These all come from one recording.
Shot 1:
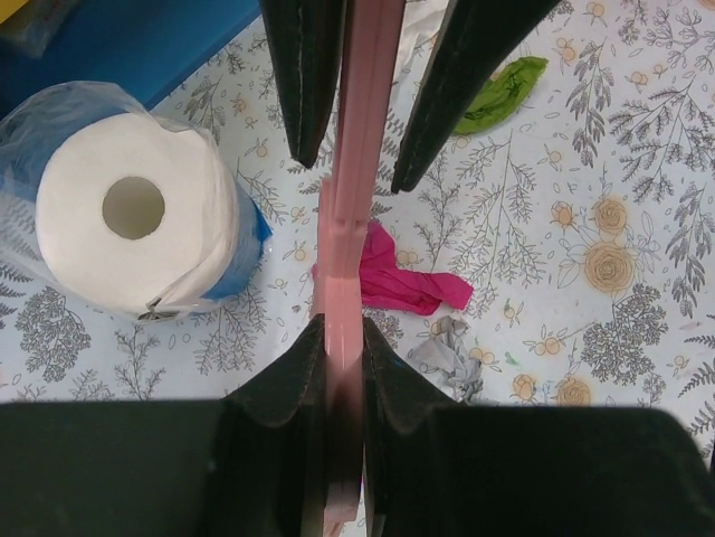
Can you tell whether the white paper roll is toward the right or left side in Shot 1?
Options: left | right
left
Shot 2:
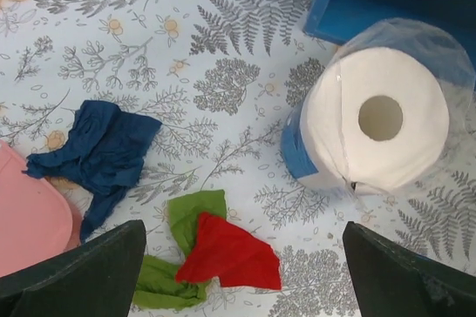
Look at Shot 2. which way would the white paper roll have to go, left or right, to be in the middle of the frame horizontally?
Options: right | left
left
